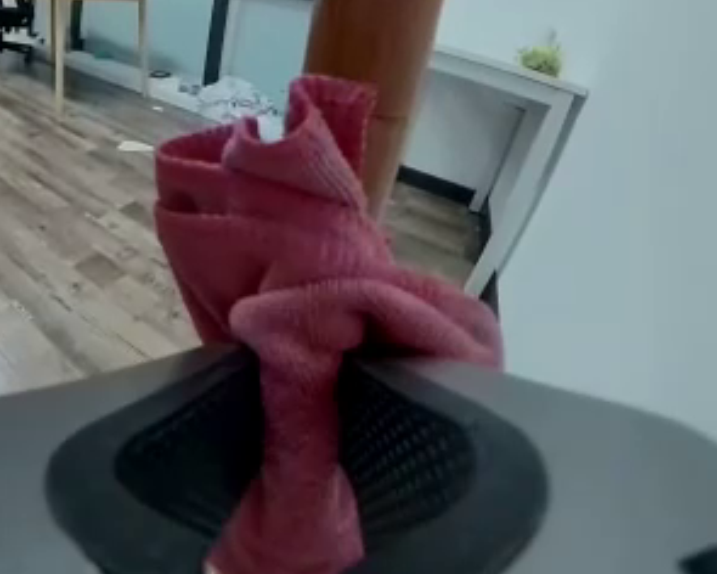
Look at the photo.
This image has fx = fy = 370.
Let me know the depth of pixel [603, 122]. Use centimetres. Around 75.8 cm.
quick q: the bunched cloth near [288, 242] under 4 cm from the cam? No.
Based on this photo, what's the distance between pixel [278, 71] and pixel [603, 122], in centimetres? Around 244.5 cm.
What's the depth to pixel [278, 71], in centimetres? Around 243.5 cm.
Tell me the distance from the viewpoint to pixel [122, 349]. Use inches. Around 31.1 in.
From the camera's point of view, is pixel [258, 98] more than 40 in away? Yes.
